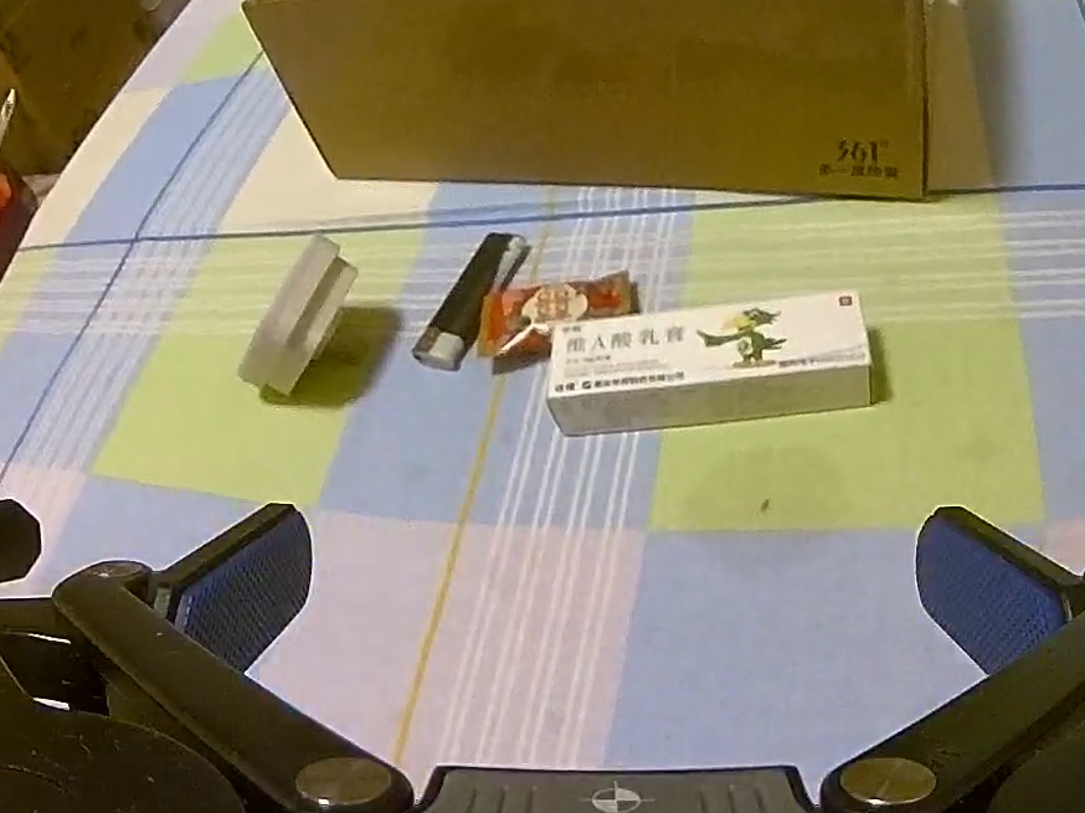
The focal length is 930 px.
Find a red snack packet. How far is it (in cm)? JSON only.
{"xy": [517, 320], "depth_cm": 41.2}
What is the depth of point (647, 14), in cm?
38.1
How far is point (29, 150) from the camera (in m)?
1.183
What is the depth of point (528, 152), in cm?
47.3
